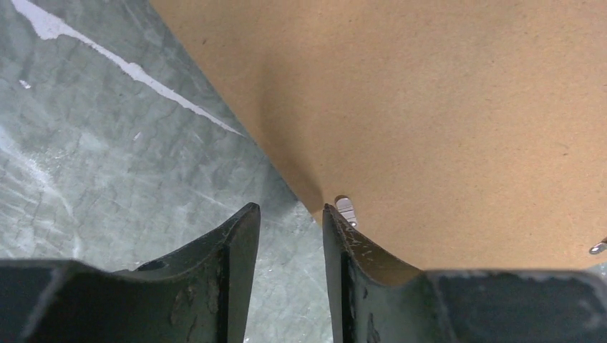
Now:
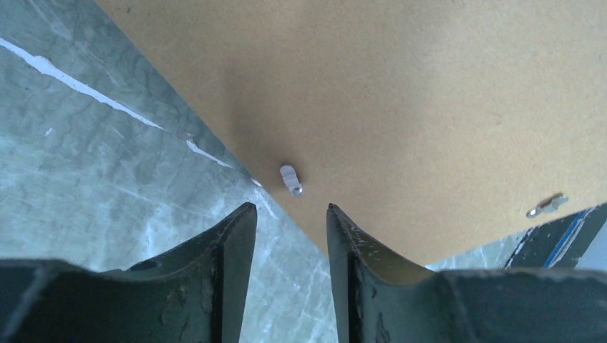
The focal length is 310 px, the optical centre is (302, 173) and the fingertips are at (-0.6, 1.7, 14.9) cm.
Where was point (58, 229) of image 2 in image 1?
[141, 229]
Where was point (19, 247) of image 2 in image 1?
[108, 244]
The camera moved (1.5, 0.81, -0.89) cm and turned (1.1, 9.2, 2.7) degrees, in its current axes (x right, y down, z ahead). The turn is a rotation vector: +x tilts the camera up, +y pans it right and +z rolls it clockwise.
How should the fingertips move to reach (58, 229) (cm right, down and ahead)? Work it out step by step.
Match in image 1: (141, 229)
Lens distortion: small
Corrected for the turn = (141, 229) rotated by (-1.1, -9.2, -2.7) degrees = (74, 251)
Disparity in y = 251 − 229 = 22 px
Pixels from centre = 251 − 173 = 78 px
Depth = (focal length × move down − pixels from centre × move ahead) ÷ disparity = (310 × 0.81 − 78 × (-0.89)) ÷ 22 = (251.1 − (-69.42)) ÷ 22 = 320.52 ÷ 22 = 14.6 cm
Right of the camera ≈ -11.7 cm
Down from the camera ≈ 2.7 cm
Offset = (right, down, depth) − fingertips = (-11.7, 2.7, 14.6) − (-0.6, 1.7, 14.9) = (-11.1, 1.0, -0.3) cm
Would closing now pinch that exact spot? no
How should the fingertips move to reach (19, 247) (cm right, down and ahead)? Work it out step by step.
Match in image 1: (108, 244)
Lens distortion: small
Corrected for the turn = (108, 244) rotated by (-1.1, -9.2, -2.7) degrees = (33, 271)
Disparity in y = 271 − 247 = 24 px
Pixels from centre = 271 − 173 = 98 px
Depth = (focal length × move down − pixels from centre × move ahead) ÷ disparity = (310 × 0.81 − 98 × (-0.89)) ÷ 24 = (251.1 − (-87.22)) ÷ 24 = 338.32 ÷ 24 = 14.1 cm
Right of the camera = (x − centre x) × depth ÷ focal length = (19 − 302) × 14.1 ÷ 310 = -12.9 cm
Down from the camera = (y − centre y) × depth ÷ focal length = (247 − 173) × 14.1 ÷ 310 = 3.4 cm
Offset = (right, down, depth) − fingertips = (-12.9, 3.4, 14.1) − (-0.6, 1.7, 14.9) = (-12.3, 1.7, -0.8) cm
Would closing now pinch that exact spot? no
